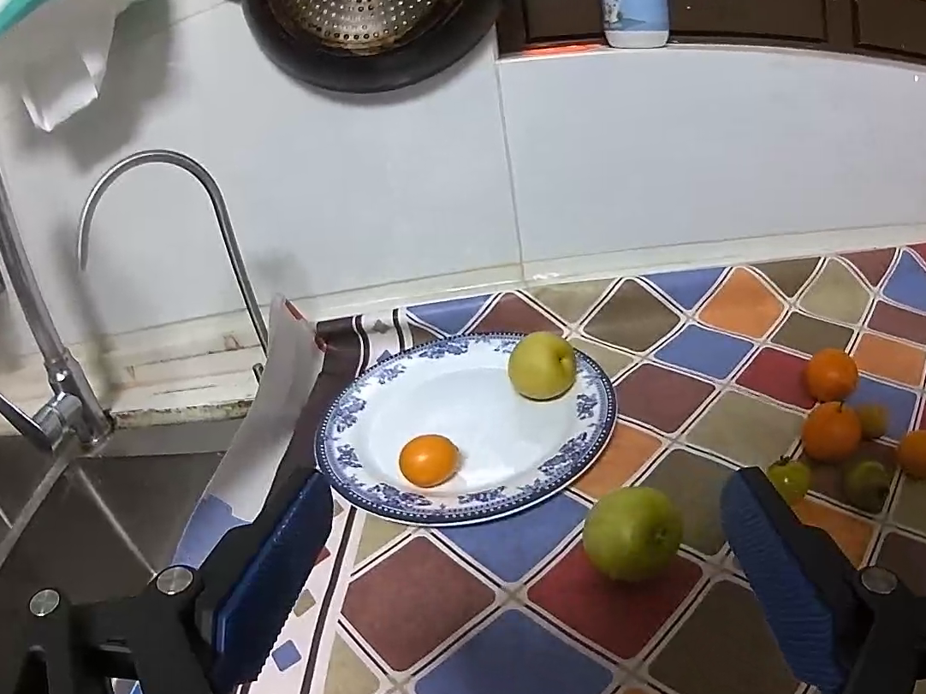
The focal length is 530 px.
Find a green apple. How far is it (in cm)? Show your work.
Pixel: (542, 366)
Opposite edges: (540, 401), (545, 331)
Span in the image = √((545 − 540)² + (401 − 331)²) = 70 px
Physical span ≈ 5.2 cm
Distance = focal length × physical span / span in the image = 530 × 5.2 / 70 = 39.4 cm
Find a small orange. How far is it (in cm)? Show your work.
Pixel: (428, 459)
Opposite edges: (399, 470), (459, 450)
Span in the image = √((459 − 399)² + (470 − 450)²) = 63 px
Physical span ≈ 4.0 cm
Distance = focal length × physical span / span in the image = 530 × 4.0 / 63 = 33.7 cm
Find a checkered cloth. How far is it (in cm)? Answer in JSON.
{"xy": [576, 689], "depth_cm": 19.9}
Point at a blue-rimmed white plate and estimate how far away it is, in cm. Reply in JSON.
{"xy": [362, 424], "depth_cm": 38.7}
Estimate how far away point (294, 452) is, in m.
0.37
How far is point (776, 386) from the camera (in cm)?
37.7
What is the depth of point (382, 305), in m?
0.48
